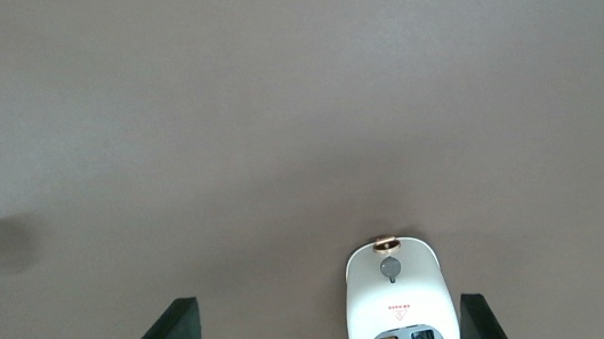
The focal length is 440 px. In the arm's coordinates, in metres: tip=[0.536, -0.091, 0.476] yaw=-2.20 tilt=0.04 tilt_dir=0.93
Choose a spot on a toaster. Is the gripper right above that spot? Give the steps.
Toaster: pixel (403, 322)
Going straight down, the gripper lands at: (363, 145)
Gap right in the picture ≈ 0.048 m
Gap up in the picture ≈ -0.184 m
Picture right, in the arm's axes = (cos(yaw), sin(yaw)) = (cos(-2.20), sin(-2.20)) = (-0.589, -0.808)
Picture up, in the arm's axes = (-sin(yaw), cos(yaw)) = (0.808, -0.589)
Move = gap right * picture right + gap up * picture up = 0.048 * (-0.589, -0.808) + (-0.184) * (0.808, -0.589) = (-0.177, 0.070) m
New position = tip + move = (0.536, -0.091) + (-0.177, 0.070) = (0.359, -0.021) m
Length of the move = sqrt((-0.177)^2 + 0.070^2) = 0.190 m
Lined up (within 0.02 m)? 0.190 >= 0.02, so no
